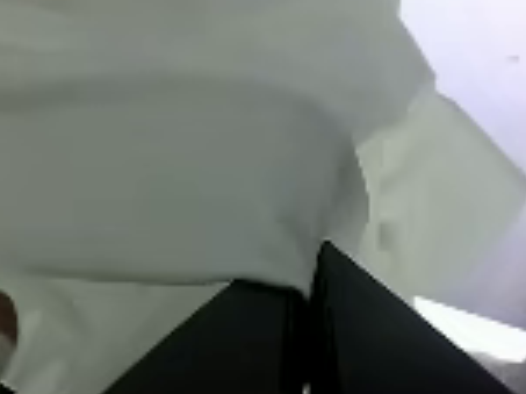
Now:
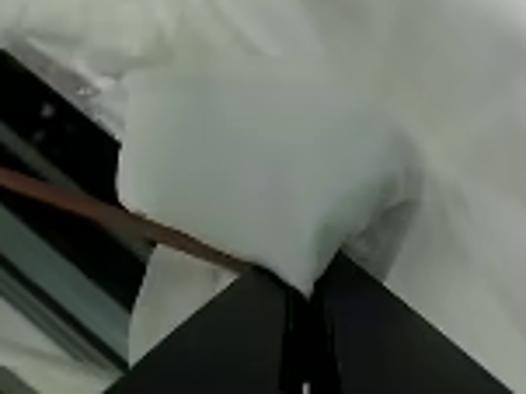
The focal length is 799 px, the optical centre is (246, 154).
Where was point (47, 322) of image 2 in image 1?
out of view
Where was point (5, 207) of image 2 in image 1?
out of view
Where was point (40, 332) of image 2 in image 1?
out of view
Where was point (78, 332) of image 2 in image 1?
out of view
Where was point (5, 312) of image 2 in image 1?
out of view
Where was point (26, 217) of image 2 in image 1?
out of view
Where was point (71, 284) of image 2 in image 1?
out of view
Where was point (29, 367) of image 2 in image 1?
out of view
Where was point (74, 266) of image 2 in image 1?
out of view
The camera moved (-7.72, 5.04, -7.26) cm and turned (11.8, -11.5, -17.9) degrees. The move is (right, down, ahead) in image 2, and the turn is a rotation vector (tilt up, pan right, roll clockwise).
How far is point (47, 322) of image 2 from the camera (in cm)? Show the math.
In image 1: out of view, so can't triangulate
Depth ≈ 51.8 cm
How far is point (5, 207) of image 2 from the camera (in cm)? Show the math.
In image 1: out of view, so can't triangulate
Depth ≈ 52.6 cm
